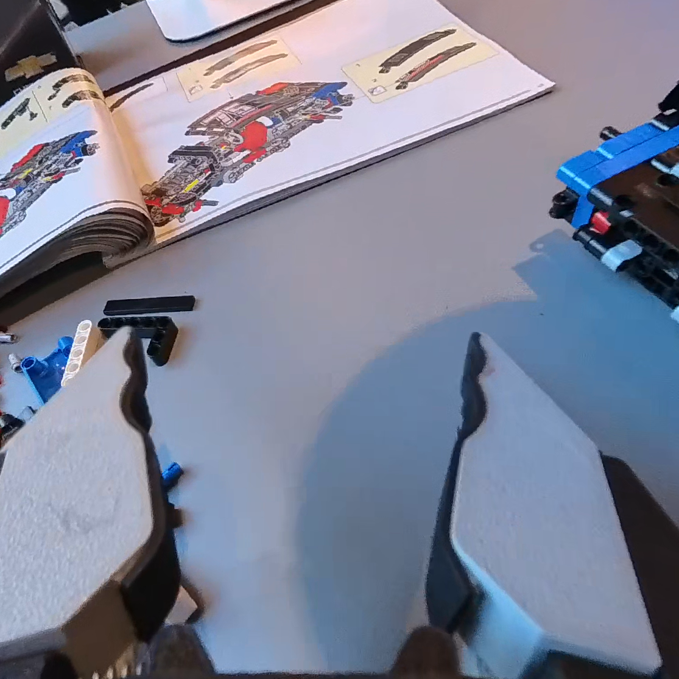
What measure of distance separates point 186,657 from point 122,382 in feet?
0.206

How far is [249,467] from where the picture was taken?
18.4cm

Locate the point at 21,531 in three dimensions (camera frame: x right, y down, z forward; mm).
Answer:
(-48, 29, 68)

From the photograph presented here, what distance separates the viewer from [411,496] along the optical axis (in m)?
0.170

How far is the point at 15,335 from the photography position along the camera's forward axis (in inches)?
9.71

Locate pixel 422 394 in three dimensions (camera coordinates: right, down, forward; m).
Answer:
(0.031, 0.023, 0.193)

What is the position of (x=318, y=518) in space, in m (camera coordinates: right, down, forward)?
(-0.008, 0.064, 0.169)

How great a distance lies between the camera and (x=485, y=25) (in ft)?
1.171

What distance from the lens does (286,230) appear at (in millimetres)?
265

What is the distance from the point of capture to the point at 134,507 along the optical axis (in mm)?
73

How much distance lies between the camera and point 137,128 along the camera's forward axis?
0.341 metres

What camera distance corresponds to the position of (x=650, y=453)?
0.553 ft

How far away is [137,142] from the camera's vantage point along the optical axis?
0.331 m
